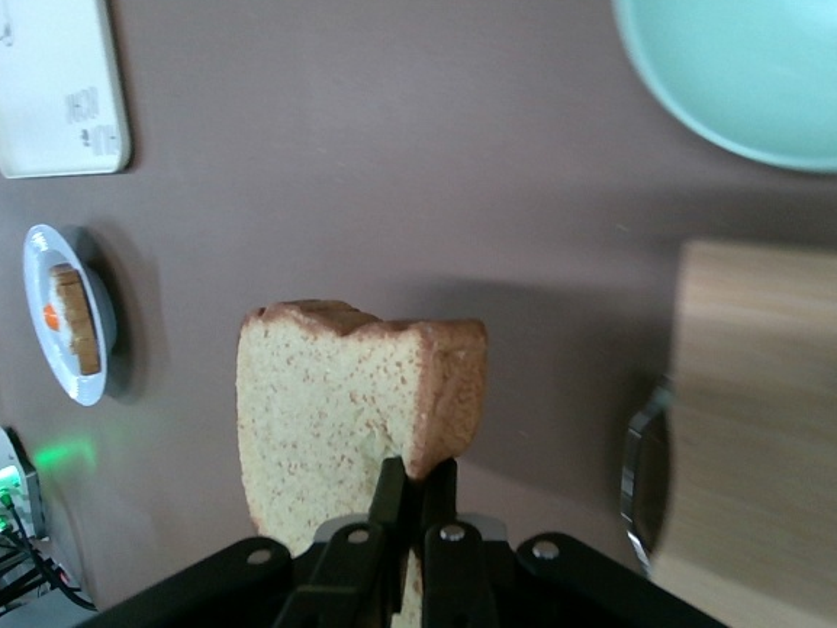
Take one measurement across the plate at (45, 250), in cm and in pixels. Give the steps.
Actual span ≈ 20.5 cm
Edges: (47, 225), (97, 401)
Span in pixels = √((97 - 47)² + (401 - 225)²) = 183 px
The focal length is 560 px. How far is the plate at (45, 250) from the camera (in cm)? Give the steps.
Distance = focal length · actual span / span in pixels = 560 · 20.5 / 183 = 62.7 cm
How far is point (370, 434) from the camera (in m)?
0.162
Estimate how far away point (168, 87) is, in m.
0.468
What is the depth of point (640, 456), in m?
0.272
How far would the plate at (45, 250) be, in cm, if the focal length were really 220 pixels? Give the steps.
Distance = focal length · actual span / span in pixels = 220 · 20.5 / 183 = 24.6 cm
